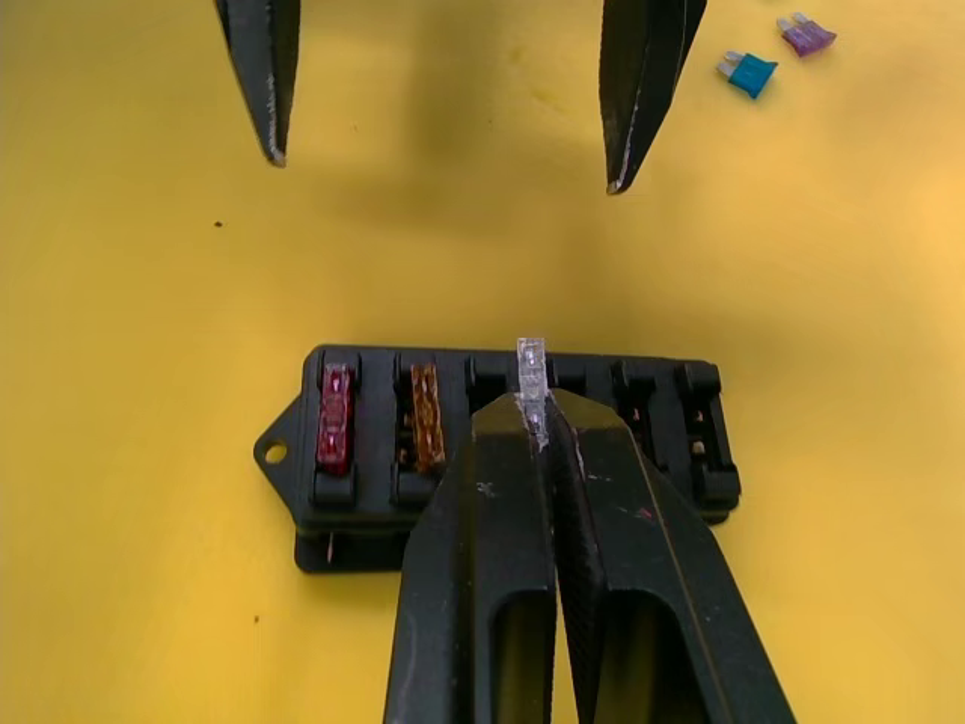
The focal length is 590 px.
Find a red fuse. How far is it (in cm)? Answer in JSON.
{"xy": [333, 451], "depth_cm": 10.9}
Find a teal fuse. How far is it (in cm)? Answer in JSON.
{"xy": [745, 71], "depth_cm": 20.4}
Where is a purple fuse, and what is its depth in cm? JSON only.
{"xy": [805, 36], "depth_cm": 22.1}
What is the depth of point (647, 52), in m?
0.115
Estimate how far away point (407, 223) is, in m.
0.154
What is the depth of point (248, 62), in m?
0.107
